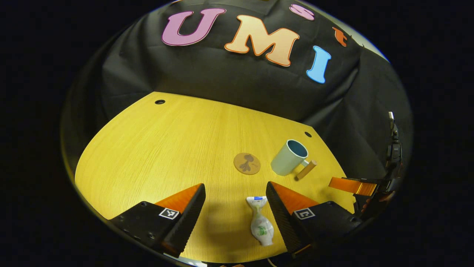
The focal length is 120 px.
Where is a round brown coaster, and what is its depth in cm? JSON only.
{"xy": [247, 163], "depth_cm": 32.3}
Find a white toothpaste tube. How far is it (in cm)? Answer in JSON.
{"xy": [261, 222], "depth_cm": 17.2}
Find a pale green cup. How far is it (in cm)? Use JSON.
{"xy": [289, 157], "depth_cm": 27.6}
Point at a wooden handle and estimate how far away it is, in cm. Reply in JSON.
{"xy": [306, 170], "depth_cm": 26.8}
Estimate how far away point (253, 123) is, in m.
0.52
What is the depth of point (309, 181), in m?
0.32
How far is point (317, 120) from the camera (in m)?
0.70
